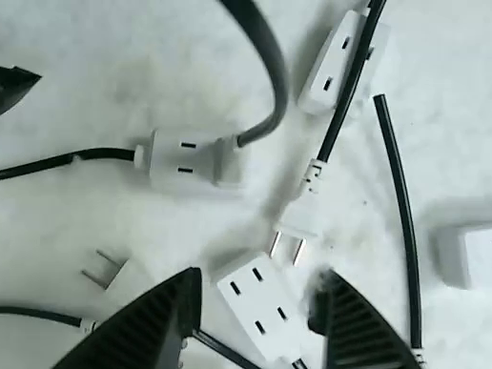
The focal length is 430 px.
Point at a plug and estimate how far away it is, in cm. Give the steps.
Location: (486, 255)
Opposite edges: (480, 225), (485, 286)
Size in the image = sqrt((485 - 480)**2 + (286 - 225)**2) = 61 px
True size ~ 2.8 cm
Distance from the camera = focal length * true size / size in the image = 430 * 2.8 / 61 = 19.7 cm
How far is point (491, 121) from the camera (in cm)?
21.4
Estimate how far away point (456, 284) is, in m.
0.20
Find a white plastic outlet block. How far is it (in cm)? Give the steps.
Location: (252, 285)
Opposite edges: (236, 261), (299, 356)
Size in the image = sqrt((299 - 236)**2 + (356 - 261)**2) = 114 px
True size ~ 5.5 cm
Distance from the camera = focal length * true size / size in the image = 430 * 5.5 / 114 = 20.7 cm
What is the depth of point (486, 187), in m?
0.21
